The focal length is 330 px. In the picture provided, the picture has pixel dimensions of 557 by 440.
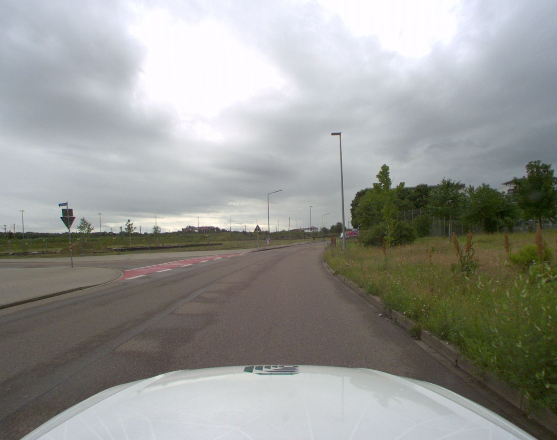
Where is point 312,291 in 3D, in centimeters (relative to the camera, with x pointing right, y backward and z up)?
(88, -865, -185)

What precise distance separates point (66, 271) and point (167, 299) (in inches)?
419

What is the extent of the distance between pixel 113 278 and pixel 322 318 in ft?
32.0

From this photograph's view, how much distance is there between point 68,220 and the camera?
19.2 m

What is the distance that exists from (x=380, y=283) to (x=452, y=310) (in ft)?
12.3

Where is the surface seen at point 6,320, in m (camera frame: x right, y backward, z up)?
(-5.00, -5.88, -1.82)

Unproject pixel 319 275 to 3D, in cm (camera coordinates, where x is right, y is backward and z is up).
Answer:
(152, -1228, -202)

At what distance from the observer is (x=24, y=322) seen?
572cm

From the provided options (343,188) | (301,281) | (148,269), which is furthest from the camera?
(343,188)

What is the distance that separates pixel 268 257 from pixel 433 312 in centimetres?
1779

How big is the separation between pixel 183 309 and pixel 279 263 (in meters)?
11.1

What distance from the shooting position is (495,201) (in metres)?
57.6

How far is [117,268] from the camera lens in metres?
16.4

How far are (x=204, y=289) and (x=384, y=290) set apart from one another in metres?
4.86

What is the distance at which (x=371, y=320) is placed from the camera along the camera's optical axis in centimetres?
568

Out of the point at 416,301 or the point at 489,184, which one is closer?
the point at 416,301

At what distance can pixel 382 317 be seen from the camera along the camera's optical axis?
19.1ft

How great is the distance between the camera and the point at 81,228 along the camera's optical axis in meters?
60.6

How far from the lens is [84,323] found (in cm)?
563

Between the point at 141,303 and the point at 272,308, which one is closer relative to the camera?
the point at 272,308

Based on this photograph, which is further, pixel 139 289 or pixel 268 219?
pixel 268 219

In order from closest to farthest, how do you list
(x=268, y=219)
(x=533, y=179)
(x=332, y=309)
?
(x=332, y=309)
(x=533, y=179)
(x=268, y=219)

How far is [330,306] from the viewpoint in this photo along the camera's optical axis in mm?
6767
